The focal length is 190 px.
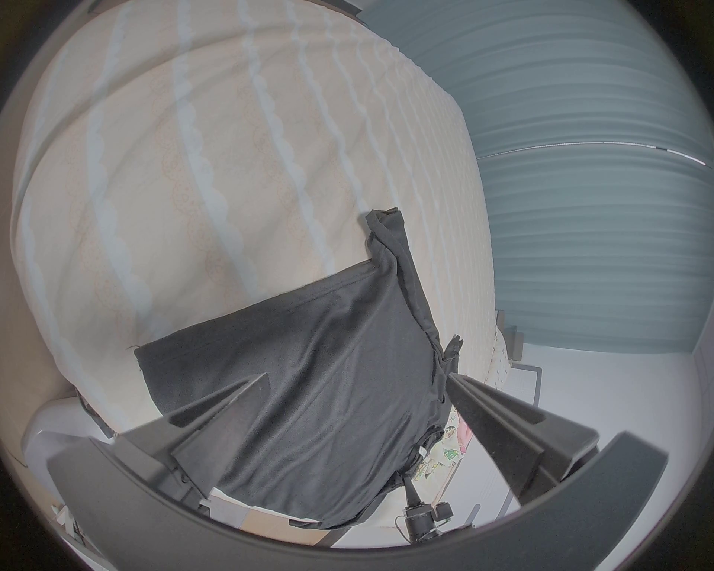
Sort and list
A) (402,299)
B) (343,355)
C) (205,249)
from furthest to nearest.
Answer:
(402,299) > (343,355) > (205,249)

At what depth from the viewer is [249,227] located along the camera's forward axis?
136 millimetres

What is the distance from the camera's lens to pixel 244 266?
0.14m

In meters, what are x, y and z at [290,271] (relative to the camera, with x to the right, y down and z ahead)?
(-0.057, -0.012, 0.164)

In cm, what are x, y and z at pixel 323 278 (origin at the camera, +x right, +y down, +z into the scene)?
(-3.2, -0.7, 18.8)

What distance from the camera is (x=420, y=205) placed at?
0.33 m

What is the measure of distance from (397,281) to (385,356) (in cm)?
10.8

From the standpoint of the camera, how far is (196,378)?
10.5cm

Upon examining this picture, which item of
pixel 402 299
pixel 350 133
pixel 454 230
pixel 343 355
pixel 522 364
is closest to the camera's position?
pixel 343 355

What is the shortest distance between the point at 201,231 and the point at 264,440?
184mm

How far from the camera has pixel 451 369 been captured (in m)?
0.47

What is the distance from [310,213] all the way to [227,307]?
109mm

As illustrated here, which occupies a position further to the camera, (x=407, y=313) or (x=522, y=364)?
(x=522, y=364)

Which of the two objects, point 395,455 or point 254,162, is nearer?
point 254,162

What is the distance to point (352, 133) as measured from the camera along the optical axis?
8.11 inches

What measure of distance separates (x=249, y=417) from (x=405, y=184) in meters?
0.34

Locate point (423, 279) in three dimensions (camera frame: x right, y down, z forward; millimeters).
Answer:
(121, -10, 338)

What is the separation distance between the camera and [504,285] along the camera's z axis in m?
1.43

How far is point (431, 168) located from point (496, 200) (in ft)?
3.93

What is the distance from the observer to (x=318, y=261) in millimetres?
184

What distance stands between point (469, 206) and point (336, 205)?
65.6cm

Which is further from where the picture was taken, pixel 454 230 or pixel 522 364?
pixel 522 364

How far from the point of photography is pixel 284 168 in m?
0.15
